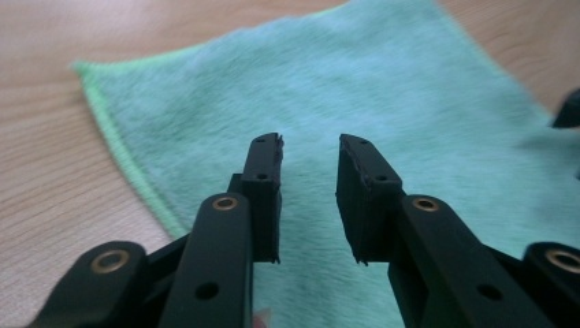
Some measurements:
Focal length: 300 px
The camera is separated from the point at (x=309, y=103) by sixteen centimetres.
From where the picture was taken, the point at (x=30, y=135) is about eleven centimetres away.
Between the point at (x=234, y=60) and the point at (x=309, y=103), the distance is five centimetres.
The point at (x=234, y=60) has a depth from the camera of sixteen centimetres.
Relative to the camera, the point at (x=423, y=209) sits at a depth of seven centimetres.
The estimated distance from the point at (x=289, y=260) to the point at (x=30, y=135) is eleven centimetres.
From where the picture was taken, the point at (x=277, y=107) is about fifteen centimetres away.
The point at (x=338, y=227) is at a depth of thirteen centimetres.
